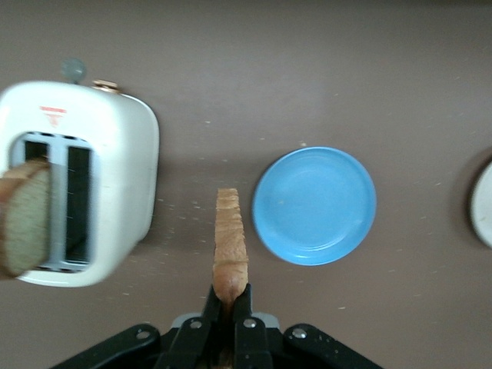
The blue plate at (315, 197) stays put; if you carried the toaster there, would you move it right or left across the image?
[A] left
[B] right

[B] right

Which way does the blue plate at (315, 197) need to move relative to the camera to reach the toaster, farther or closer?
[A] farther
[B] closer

[B] closer

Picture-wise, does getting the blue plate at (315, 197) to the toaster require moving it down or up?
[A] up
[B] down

[A] up

